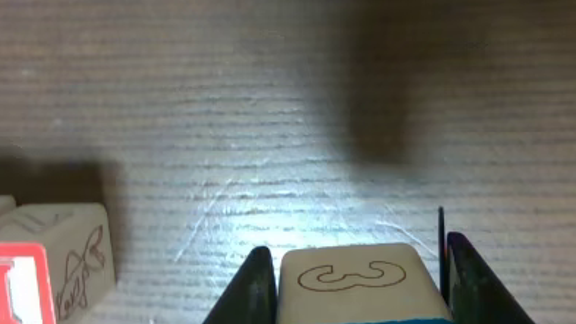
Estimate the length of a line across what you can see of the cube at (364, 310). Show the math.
Physical size ≈ 2.7 cm
Edge pixels: (279, 310), (447, 310)
Size in the image = 447 - 279 = 168 px
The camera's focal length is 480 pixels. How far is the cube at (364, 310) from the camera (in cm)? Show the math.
Distance from the camera = focal length * physical size / size in the image = 480 * 2.7 / 168 = 7.7 cm
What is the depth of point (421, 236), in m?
0.149
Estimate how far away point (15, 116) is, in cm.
15.1
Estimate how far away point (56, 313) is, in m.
0.128
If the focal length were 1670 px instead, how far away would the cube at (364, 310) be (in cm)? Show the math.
Distance from the camera = focal length * physical size / size in the image = 1670 * 2.7 / 168 = 26.8 cm
